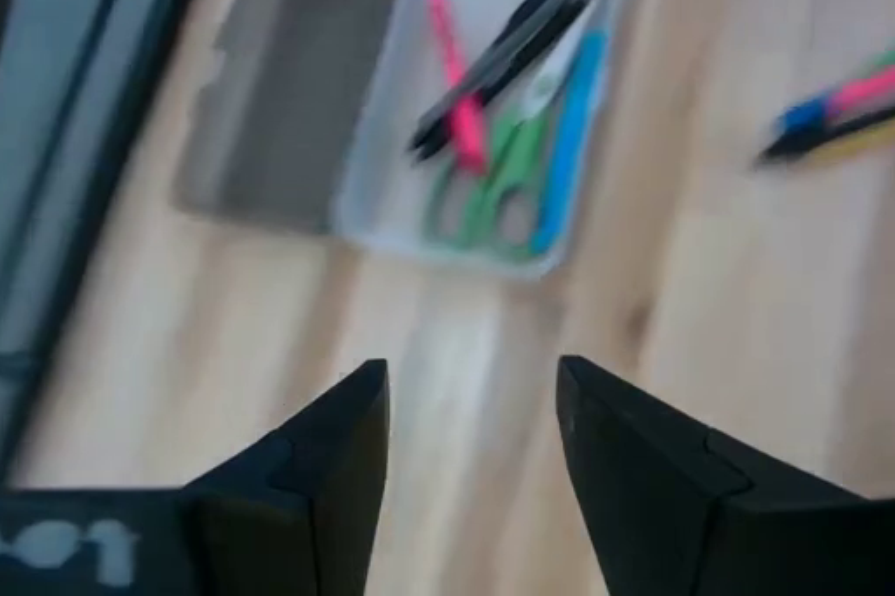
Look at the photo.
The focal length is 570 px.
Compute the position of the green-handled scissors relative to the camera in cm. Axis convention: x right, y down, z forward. 5.4, -9.2, 33.3
